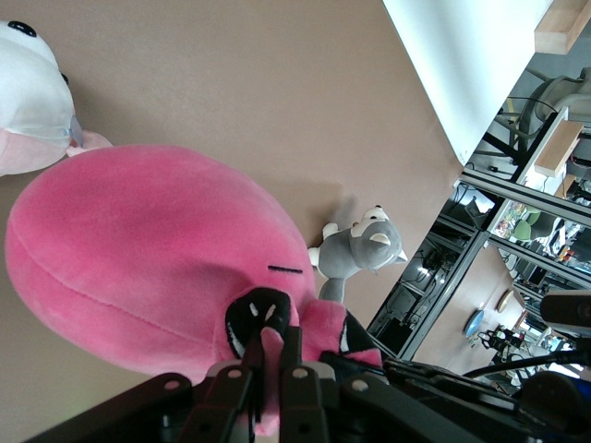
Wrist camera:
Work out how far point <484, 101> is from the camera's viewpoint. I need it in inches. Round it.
About 42 inches.

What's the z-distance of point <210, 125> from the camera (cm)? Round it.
About 52 centimetres.

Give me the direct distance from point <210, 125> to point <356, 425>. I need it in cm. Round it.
About 48 centimetres.

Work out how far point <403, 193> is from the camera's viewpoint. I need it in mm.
About 968 millimetres.

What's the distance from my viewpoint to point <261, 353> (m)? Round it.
About 0.14 metres.

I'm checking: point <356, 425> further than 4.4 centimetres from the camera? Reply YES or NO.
YES.

